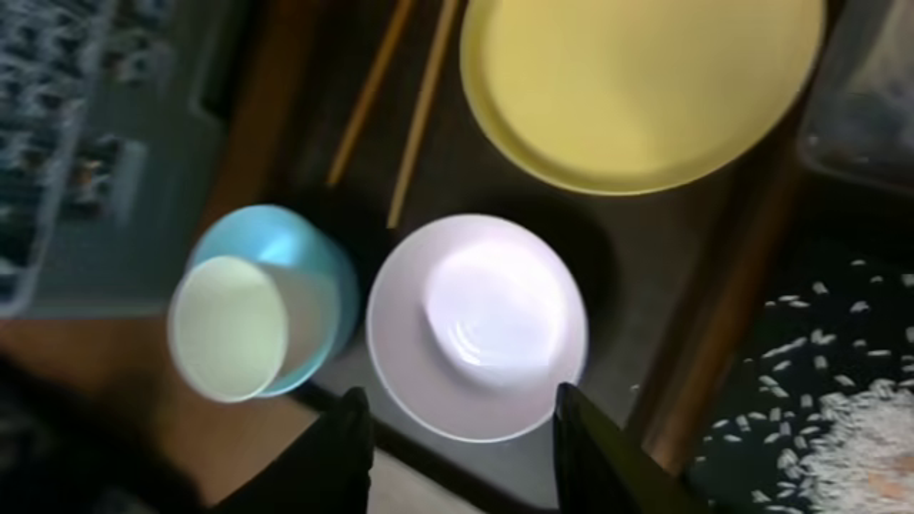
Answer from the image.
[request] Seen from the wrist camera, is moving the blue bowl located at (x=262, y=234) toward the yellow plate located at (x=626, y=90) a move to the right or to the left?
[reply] right
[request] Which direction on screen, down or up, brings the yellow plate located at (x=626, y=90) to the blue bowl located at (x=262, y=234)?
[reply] down
